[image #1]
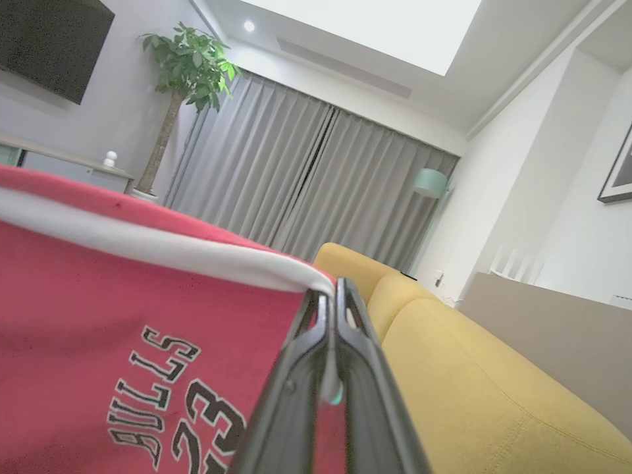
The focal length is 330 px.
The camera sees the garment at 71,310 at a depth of 0.14 meters.
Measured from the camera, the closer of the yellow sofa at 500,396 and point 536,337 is the yellow sofa at 500,396.
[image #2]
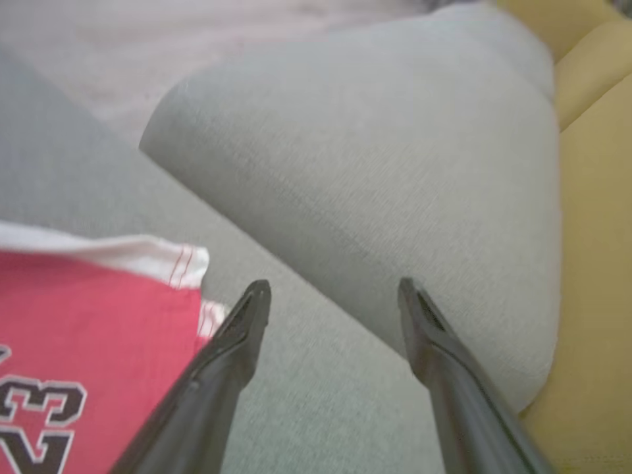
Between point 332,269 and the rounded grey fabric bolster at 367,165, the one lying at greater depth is the rounded grey fabric bolster at 367,165.
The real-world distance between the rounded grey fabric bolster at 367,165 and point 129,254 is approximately 0.29 meters.
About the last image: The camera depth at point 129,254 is 0.20 meters.
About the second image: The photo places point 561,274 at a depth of 0.49 meters.
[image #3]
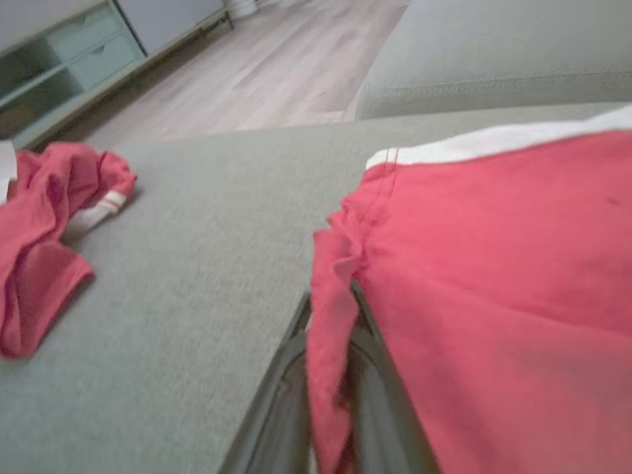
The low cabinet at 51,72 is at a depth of 1.67 meters.
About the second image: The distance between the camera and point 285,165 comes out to 0.37 meters.
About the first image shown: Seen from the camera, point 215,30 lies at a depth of 3.60 meters.
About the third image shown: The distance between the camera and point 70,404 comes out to 0.17 meters.
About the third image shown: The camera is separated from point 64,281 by 0.23 meters.
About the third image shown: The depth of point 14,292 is 0.21 meters.
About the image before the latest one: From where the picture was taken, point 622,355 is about 0.33 meters away.
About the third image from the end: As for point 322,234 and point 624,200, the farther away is point 322,234.
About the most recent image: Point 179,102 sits 1.77 meters from the camera.
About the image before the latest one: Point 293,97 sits 0.43 meters from the camera.
